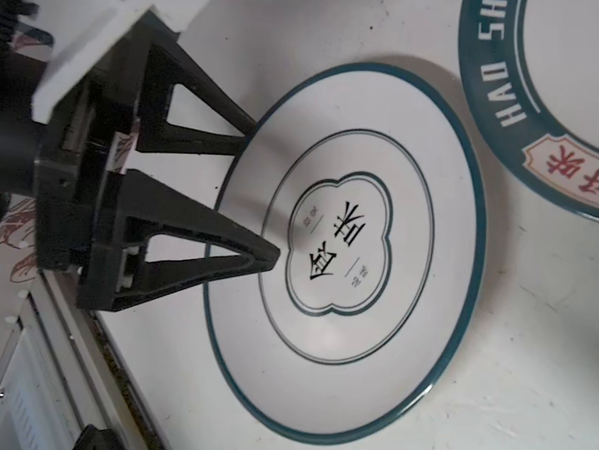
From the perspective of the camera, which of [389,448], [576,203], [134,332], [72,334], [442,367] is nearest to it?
[576,203]

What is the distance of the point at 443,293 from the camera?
189 mm

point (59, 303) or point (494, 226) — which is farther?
point (59, 303)

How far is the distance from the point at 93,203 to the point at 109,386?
231 millimetres

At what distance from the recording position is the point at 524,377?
6.47 inches

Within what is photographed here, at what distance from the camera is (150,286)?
22.1 centimetres

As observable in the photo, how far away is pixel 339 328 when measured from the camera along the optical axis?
0.23m

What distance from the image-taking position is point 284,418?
22.0 cm

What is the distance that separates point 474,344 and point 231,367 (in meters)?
0.14

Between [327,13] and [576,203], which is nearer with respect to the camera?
[576,203]

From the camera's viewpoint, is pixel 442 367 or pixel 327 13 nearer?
pixel 442 367

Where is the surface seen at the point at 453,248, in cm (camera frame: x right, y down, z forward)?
(6.8, 1.0, 19.0)

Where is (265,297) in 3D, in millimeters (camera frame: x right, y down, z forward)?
(-17, 40, 265)

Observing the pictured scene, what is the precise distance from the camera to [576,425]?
0.485 ft

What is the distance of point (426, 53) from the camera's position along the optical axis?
23.2 cm

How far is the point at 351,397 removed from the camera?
0.21m

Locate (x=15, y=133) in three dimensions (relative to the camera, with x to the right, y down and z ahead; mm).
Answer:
(-111, -32, 205)

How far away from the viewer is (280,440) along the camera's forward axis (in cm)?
24.3

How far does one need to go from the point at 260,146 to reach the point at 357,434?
0.546 ft

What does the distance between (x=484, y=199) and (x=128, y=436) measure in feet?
0.99

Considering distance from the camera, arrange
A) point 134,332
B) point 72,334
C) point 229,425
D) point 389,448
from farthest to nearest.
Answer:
point 72,334 → point 134,332 → point 229,425 → point 389,448

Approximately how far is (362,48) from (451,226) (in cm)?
12.0

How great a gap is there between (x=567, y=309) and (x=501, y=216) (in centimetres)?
4.6
